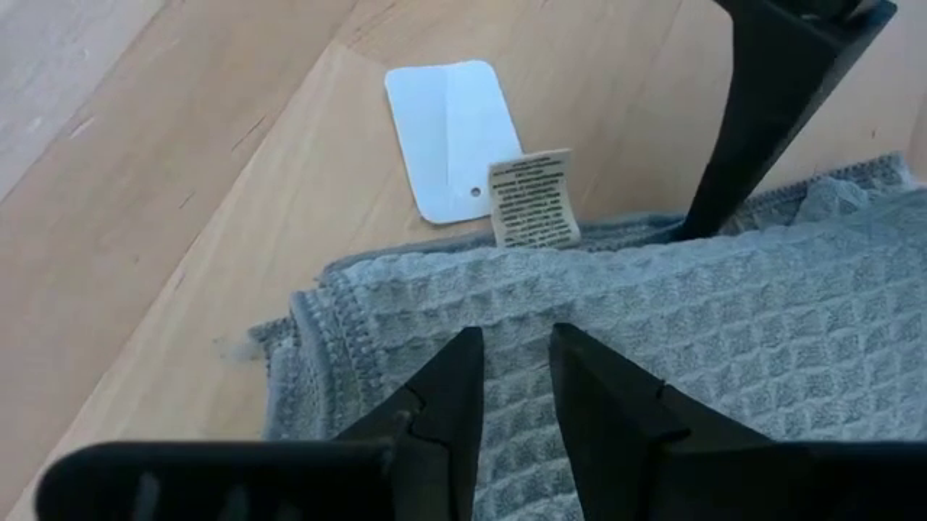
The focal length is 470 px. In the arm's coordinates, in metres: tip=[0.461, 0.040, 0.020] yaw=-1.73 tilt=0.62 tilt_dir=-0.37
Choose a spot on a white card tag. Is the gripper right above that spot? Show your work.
White card tag: pixel (449, 138)
Where the gripper would land: (500, 350)
Offset right in the image ≈ -0.013 m
Offset up in the image ≈ 0.064 m
Image right, in the arm's axes = (cos(yaw), sin(yaw)) = (cos(-1.73), sin(-1.73)) = (-0.159, -0.987)
Image up, in the arm's axes = (-sin(yaw), cos(yaw)) = (0.987, -0.159)
Move = offset right · image right + offset up · image up = -0.013 · (-0.159, -0.987) + 0.064 · (0.987, -0.159) = (0.065, 0.003) m
Target = tip + move = (0.461, 0.040) + (0.065, 0.003) = (0.526, 0.043) m
Length of the move = √(0.065² + 0.003²) = 0.065 m
Lined up (within 0.02 m)? 0.065 ≥ 0.02, so no
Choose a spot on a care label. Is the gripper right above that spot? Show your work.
Care label: pixel (532, 200)
Where the gripper would land: (500, 350)
Offset right in the image ≈ 0.012 m
Offset up in the image ≈ 0.044 m
Image right, in the arm's axes = (cos(yaw), sin(yaw)) = (cos(-1.73), sin(-1.73)) = (-0.159, -0.987)
Image up, in the arm's axes = (-sin(yaw), cos(yaw)) = (0.987, -0.159)
Move = offset right · image right + offset up · image up = 0.012 · (-0.159, -0.987) + 0.044 · (0.987, -0.159) = (0.042, -0.019) m
Target = tip + move = (0.461, 0.040) + (0.042, -0.019) = (0.503, 0.021) m
Length of the move = √(0.042² + (-0.019)²) = 0.046 m
Lined up (within 0.02 m)? 0.046 ≥ 0.02, so no
